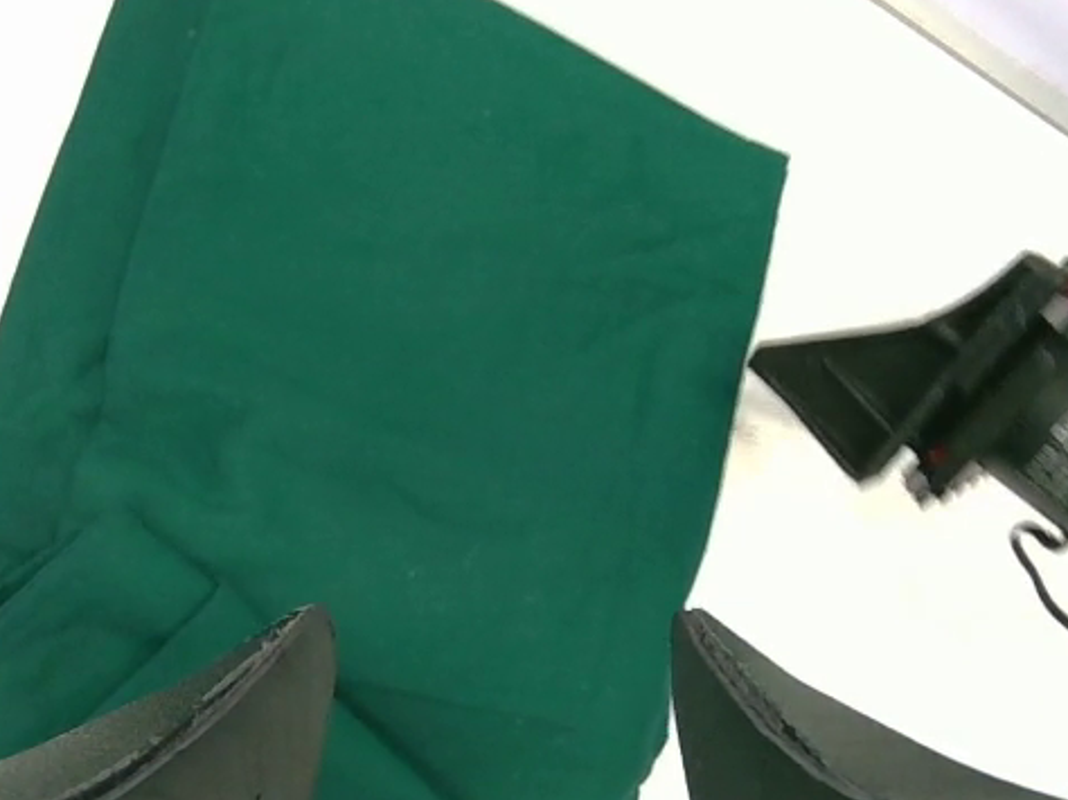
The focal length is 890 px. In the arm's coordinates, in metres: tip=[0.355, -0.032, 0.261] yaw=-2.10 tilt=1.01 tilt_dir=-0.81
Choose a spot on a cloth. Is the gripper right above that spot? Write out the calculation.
Cloth: at (381, 354)
Spot straight below the gripper: (297, 593)
Error right in the picture ≈ 0.032 m
Error up in the picture ≈ 0.103 m
Picture right, in the arm's axes = (cos(yaw), sin(yaw)) = (cos(-2.10), sin(-2.10)) = (-0.505, -0.863)
Picture up, in the arm's axes = (-sin(yaw), cos(yaw)) = (0.863, -0.505)
Move = error right * picture right + error up * picture up = 0.032 * (-0.505, -0.863) + 0.103 * (0.863, -0.505) = (0.073, -0.080) m
Goal = tip + move = (0.355, -0.032) + (0.073, -0.080) = (0.428, -0.112) m
Length of the move = sqrt(0.073^2 + (-0.080)^2) = 0.108 m
Lined up (within 0.02 m)? 0.108 >= 0.02, so no
